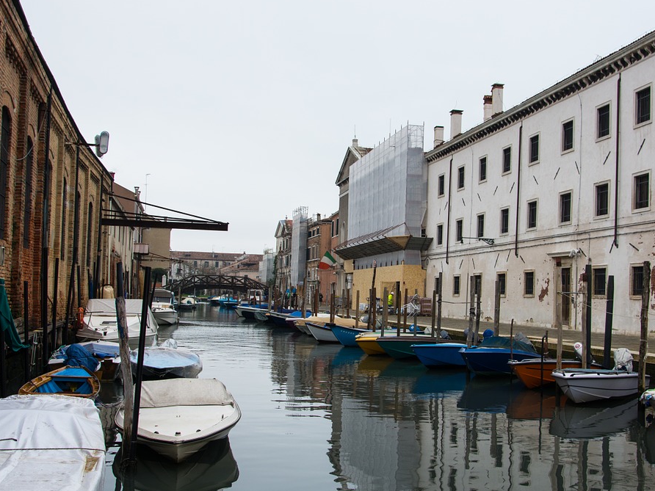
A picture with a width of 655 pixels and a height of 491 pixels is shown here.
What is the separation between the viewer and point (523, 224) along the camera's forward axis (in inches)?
1162

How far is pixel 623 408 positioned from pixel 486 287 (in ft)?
59.3

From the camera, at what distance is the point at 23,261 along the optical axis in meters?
18.6

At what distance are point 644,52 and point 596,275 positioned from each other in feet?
24.3

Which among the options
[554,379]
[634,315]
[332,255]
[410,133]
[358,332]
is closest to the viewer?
[554,379]

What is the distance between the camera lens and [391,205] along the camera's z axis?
42463 mm

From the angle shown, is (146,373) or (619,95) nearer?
(146,373)

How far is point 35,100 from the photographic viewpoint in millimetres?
18957

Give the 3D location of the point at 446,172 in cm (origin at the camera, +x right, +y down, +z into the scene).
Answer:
(625, -380, 3796)

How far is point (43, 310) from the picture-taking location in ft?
49.8

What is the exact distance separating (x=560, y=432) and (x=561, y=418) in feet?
4.50

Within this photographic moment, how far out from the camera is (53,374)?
12607 millimetres

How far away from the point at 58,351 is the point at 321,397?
5.85 meters

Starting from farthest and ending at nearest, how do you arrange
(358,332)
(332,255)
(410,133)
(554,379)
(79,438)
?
(332,255) > (410,133) > (358,332) > (554,379) > (79,438)

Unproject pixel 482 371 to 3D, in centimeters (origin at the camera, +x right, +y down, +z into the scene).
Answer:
(417, 339, 1947)

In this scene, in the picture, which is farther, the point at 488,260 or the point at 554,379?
the point at 488,260

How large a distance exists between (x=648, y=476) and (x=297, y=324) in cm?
2870

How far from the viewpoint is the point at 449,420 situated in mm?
13125

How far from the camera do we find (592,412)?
1401cm

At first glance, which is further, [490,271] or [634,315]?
[490,271]

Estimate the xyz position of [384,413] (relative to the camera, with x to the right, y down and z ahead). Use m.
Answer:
(1.10, 3.23, 13.92)

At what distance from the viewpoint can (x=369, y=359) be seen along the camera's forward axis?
81.0 ft

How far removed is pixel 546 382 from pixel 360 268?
32.9 meters
